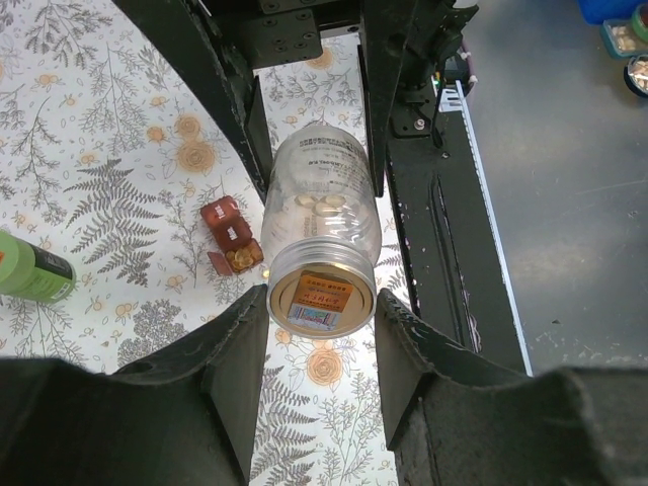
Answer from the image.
what depth is the surface at x=509, y=96 at
I need it in inches. Roughly is fine. Number only. Answer: 23
Which one's further back, the surface at x=457, y=102 or the surface at x=241, y=168? Answer: surface at x=457, y=102
What distance separates the surface at x=357, y=426 from the camera (inches)? Roughly is fine. Number only. Answer: 17
Tell me if the surface at x=615, y=113 is farther away than the surface at x=36, y=248. Reply YES or NO. Answer: YES
